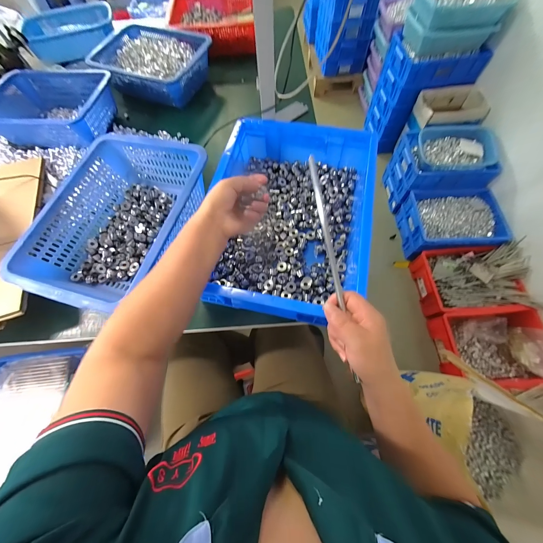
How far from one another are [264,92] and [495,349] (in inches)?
57.56

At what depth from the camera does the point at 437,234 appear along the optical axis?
122.9 centimetres

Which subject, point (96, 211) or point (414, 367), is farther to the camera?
point (414, 367)

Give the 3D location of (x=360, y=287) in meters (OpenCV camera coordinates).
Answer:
(0.137, 0.024, 0.362)

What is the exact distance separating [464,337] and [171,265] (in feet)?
4.502

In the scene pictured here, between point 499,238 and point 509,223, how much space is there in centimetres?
12.7

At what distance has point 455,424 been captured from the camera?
21.84 inches

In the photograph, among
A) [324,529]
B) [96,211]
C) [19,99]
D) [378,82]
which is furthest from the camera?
[378,82]

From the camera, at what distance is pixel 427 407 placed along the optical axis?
2.112ft

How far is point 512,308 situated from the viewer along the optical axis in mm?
1042

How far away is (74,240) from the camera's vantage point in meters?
0.506

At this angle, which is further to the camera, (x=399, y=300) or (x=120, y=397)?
(x=399, y=300)

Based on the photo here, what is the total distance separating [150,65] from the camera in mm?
693

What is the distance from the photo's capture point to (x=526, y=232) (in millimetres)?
1165

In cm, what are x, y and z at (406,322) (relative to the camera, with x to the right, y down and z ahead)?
(70.2, 26.6, 122.9)

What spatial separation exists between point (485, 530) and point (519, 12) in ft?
6.398

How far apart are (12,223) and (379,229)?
1559mm

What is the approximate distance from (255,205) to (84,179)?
40.3 cm

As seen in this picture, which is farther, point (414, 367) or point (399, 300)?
point (399, 300)

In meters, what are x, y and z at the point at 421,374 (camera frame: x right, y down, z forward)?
(0.556, 0.383, 0.877)

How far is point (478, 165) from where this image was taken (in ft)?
4.195

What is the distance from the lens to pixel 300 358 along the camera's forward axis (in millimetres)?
591

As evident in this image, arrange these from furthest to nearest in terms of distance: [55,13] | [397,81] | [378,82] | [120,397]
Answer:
1. [378,82]
2. [397,81]
3. [55,13]
4. [120,397]
